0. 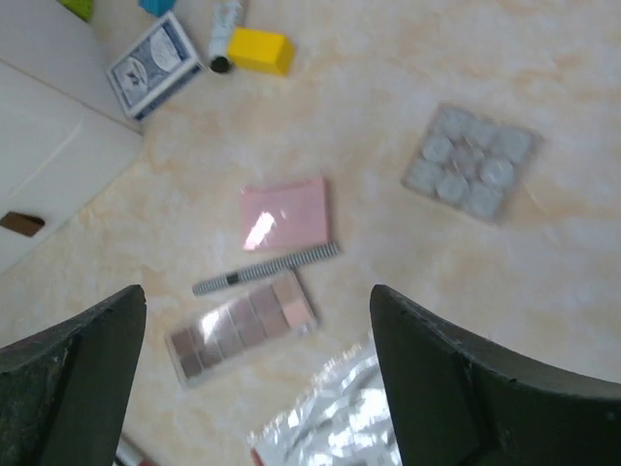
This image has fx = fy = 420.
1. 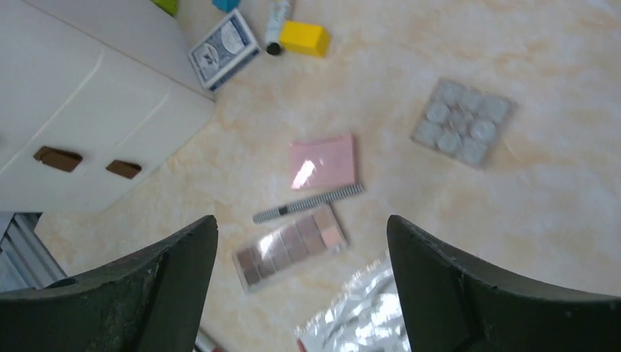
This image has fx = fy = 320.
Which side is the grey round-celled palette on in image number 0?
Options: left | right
right
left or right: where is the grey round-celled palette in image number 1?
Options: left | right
right
